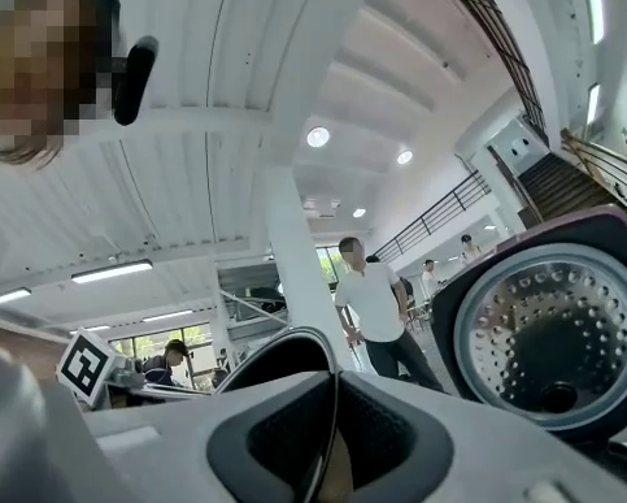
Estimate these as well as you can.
Q: Which sits further from the lens, the surface at (178, 187) or the surface at (491, 380)?
A: surface at (178, 187)
Q: Which sits further from the lens, the surface at (412, 345) or the surface at (244, 167)?
A: surface at (244, 167)
Q: Estimate, in the real 3D scene, the distance from the surface at (270, 190) to the surface at (375, 267). (in centimeters) Just the number.
A: 103
Q: depth from camera for the surface at (204, 155)
(in centimeters) Just the number.
A: 164
